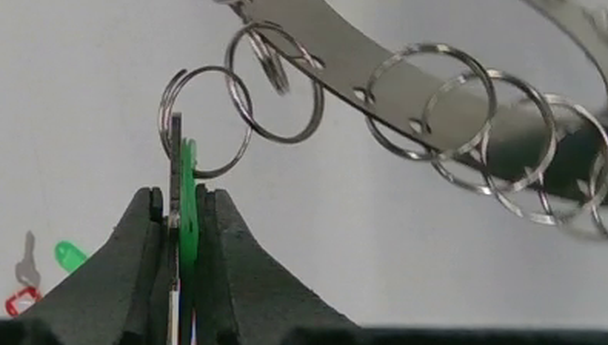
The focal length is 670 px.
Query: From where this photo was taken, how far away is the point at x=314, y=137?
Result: 39.9 cm
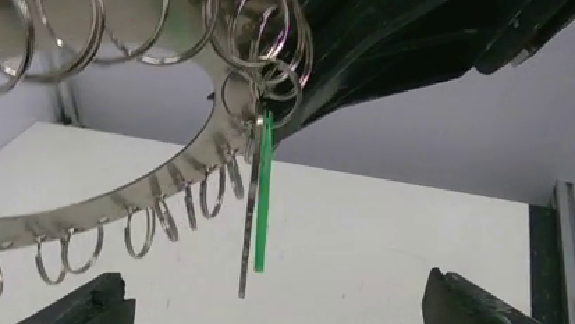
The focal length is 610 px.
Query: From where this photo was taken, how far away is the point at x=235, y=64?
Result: 14.8 cm
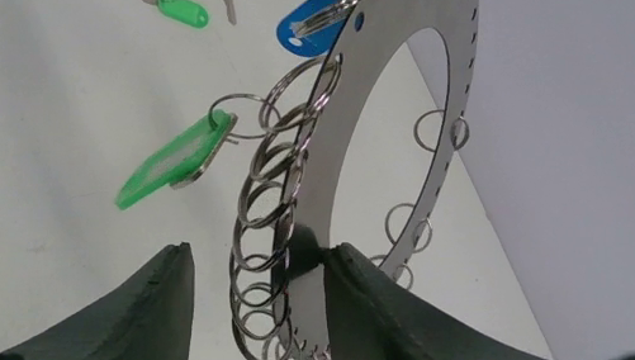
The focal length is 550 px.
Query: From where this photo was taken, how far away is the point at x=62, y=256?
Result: 34.9 cm
